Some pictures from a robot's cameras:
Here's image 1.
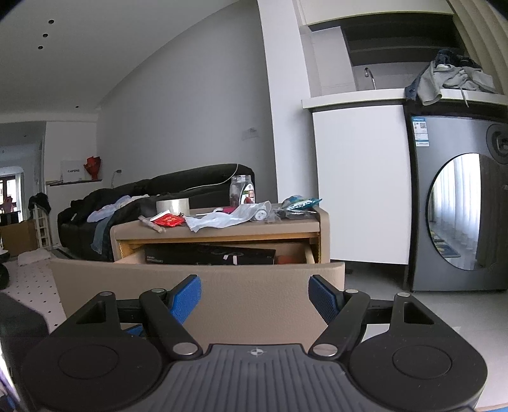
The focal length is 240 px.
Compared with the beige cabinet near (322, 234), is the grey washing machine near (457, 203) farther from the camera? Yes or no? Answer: yes
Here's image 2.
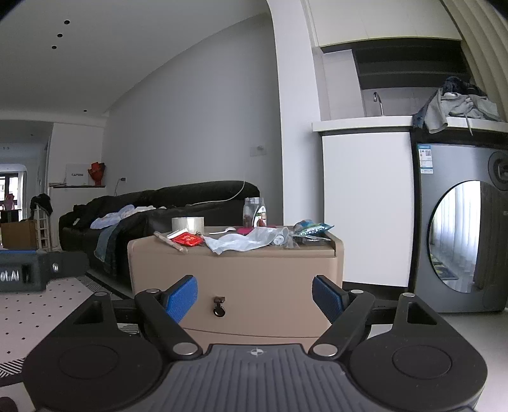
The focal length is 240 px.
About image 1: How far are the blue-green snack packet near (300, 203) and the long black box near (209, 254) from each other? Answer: That's roughly 0.243 m.
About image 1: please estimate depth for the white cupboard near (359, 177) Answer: Roughly 1.015 m from the viewpoint.
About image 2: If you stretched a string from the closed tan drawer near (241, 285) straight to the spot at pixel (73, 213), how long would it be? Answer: About 2.936 m.
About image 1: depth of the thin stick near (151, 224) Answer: 0.459 m, roughly.
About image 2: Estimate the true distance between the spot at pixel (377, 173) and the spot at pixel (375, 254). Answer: Somewhere around 0.391 m.
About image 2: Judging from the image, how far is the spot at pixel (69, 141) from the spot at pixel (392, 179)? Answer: Around 4.857 m, point to point.
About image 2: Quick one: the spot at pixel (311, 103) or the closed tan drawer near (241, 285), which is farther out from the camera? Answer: My answer is the spot at pixel (311, 103).
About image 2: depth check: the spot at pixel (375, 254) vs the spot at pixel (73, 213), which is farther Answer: The spot at pixel (73, 213), by depth.
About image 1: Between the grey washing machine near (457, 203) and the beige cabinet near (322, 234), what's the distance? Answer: Best guess: 0.833 m.
